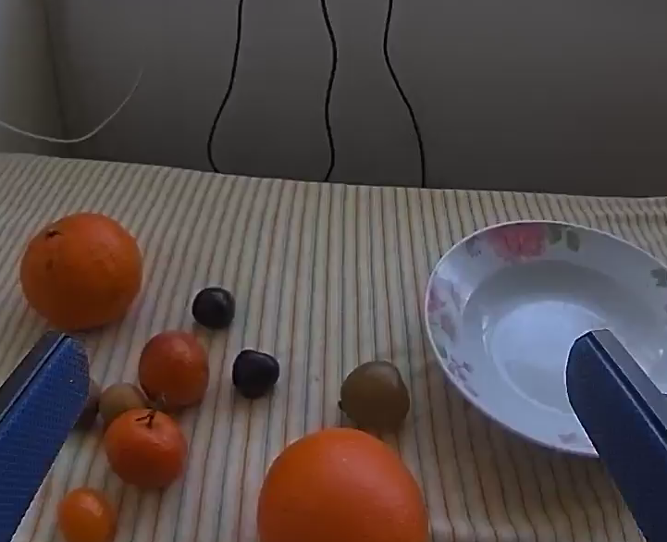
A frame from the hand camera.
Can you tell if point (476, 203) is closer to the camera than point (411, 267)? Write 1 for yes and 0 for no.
0
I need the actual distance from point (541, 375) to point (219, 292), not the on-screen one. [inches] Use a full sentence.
The actual distance between point (541, 375) and point (219, 292) is close to 7.2 in.
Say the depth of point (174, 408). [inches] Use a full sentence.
The camera is separated from point (174, 408) by 10.9 in.
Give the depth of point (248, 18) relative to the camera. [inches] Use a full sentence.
The depth at point (248, 18) is 19.3 in.
